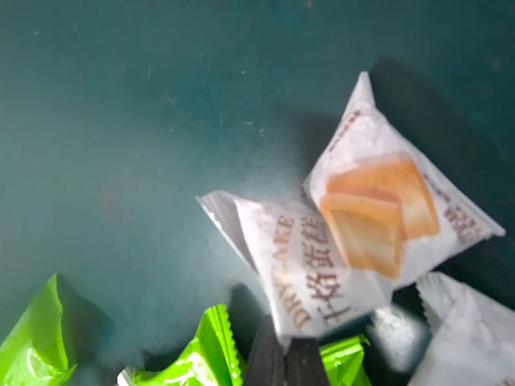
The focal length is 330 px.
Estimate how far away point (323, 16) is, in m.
0.106
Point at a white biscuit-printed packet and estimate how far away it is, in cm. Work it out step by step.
Pixel: (399, 214)
Edges: (335, 238), (427, 158)
Size in the image = sqrt((427 - 335)^2 + (238 - 158)^2) = 122 px
Physical size ≈ 3.4 cm
Depth = focal length * physical size / size in the image = 330 * 3.4 / 122 = 9.2 cm
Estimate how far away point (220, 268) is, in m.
0.139
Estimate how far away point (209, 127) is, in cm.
13.3
